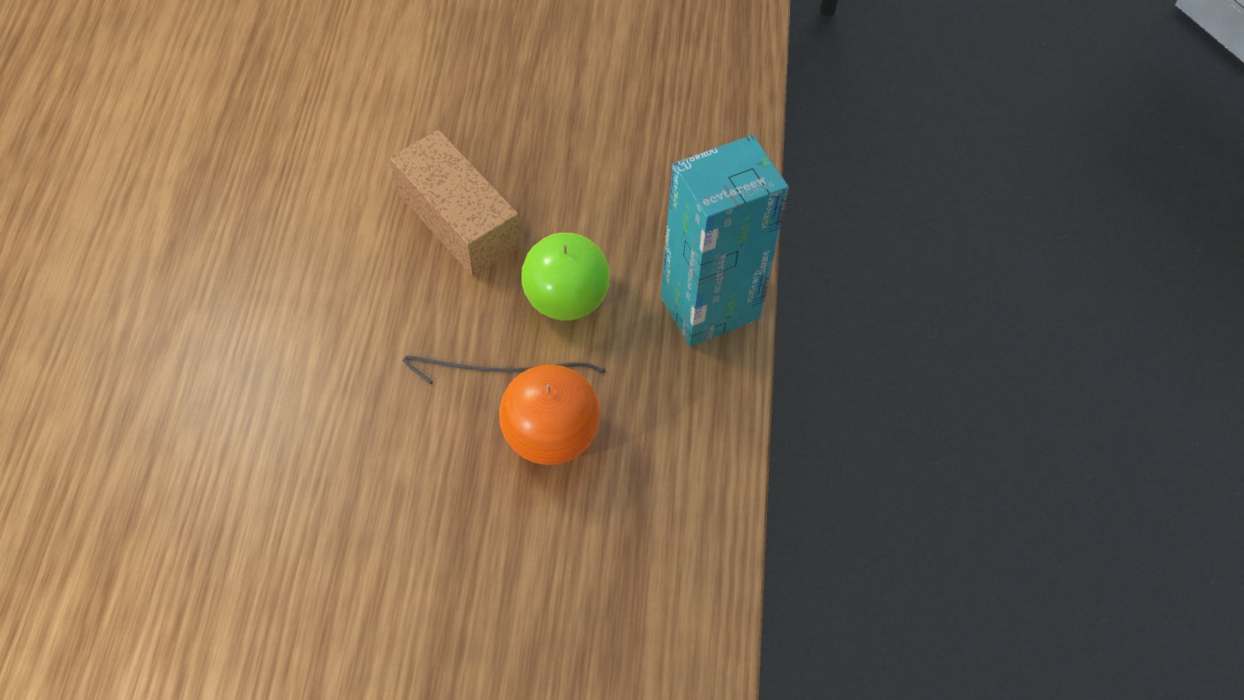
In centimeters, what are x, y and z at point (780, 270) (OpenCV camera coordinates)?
(25.0, -12.5, 203.6)

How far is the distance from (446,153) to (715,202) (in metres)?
0.319

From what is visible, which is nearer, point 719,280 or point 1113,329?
point 719,280

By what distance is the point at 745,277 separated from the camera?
1.104 metres

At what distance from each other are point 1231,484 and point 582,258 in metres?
1.202

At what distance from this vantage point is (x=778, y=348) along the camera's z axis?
6.434 ft

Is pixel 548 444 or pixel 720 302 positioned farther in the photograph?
pixel 720 302

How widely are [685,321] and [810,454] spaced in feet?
2.541

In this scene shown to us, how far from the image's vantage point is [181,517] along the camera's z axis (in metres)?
1.067

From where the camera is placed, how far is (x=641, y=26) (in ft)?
4.495

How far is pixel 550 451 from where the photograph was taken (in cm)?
105.1

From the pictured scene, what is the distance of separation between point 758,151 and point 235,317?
0.495 metres

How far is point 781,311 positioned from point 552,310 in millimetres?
915

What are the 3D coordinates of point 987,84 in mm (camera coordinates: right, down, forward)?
(638, -463, 2252)

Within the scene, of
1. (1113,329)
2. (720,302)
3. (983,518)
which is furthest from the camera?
(1113,329)

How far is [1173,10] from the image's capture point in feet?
7.738

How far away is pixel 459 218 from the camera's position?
1.169 meters

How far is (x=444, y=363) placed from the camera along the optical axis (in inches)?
45.09

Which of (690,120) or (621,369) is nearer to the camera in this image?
(621,369)

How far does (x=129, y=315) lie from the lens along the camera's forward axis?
1.167m

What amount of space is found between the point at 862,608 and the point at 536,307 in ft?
2.693

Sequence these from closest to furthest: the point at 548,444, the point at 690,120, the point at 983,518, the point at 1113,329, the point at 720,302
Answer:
the point at 548,444 < the point at 720,302 < the point at 690,120 < the point at 983,518 < the point at 1113,329

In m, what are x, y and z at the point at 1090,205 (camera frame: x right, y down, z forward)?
(0.769, -0.237, 2.119)
